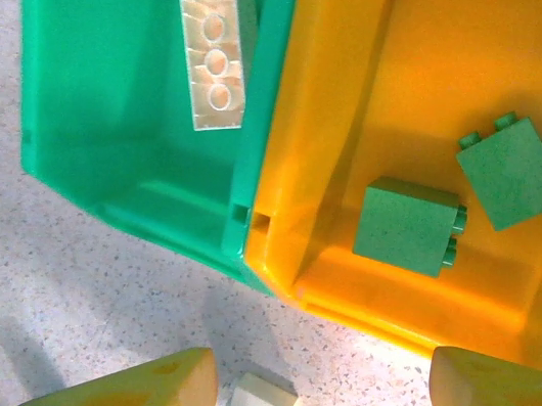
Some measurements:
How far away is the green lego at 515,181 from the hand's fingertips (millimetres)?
119 millimeters
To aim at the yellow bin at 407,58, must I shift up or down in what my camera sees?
up
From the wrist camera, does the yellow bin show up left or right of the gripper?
right
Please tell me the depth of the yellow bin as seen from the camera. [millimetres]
183 millimeters
